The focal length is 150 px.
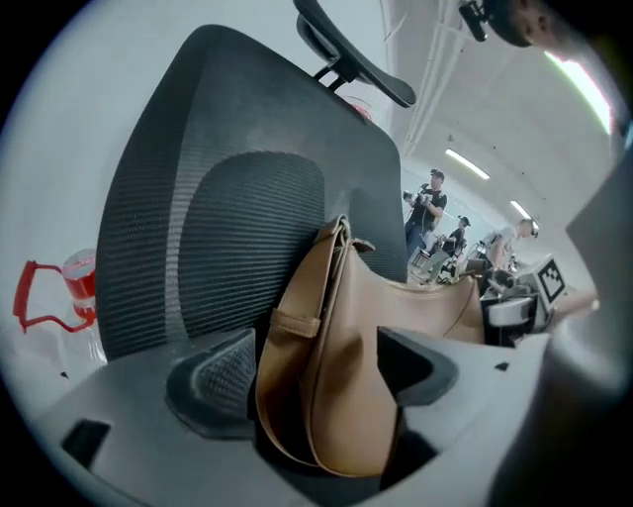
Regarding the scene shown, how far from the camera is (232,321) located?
9.9cm

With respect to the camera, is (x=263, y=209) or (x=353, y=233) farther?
(x=353, y=233)

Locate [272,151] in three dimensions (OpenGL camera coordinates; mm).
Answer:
(-47, 107, -132)

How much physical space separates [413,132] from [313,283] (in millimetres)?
4018

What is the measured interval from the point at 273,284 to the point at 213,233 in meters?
0.062

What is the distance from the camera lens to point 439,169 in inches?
125.88

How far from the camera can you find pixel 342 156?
210 mm

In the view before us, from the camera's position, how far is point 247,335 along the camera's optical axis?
7.1 cm

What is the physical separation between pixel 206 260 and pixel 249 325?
0.194 ft

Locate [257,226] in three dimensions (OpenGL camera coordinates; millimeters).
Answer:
(-50, 24, -118)

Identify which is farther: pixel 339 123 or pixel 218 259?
pixel 339 123

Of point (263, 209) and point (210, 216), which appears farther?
point (263, 209)

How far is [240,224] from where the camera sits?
0.109m

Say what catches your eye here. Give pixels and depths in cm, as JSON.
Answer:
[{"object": "bag", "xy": [341, 367], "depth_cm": 8.4}]

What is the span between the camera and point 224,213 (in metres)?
0.101

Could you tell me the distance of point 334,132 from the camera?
0.682ft

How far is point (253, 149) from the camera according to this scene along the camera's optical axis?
119 mm

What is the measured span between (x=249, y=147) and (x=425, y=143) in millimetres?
5203
